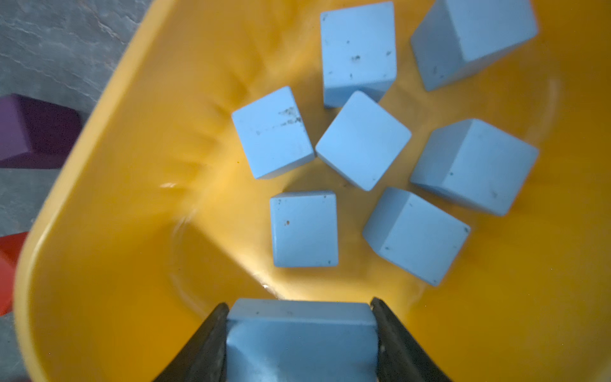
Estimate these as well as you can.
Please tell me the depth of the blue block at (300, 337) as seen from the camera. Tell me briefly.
77 mm from the camera.

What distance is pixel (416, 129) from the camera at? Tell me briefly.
117 mm, roughly.

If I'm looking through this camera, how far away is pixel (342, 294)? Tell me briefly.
127 mm, roughly.

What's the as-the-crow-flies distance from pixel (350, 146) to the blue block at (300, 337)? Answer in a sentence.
I'd say 72 mm.

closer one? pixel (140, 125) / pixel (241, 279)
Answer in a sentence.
That would be pixel (140, 125).

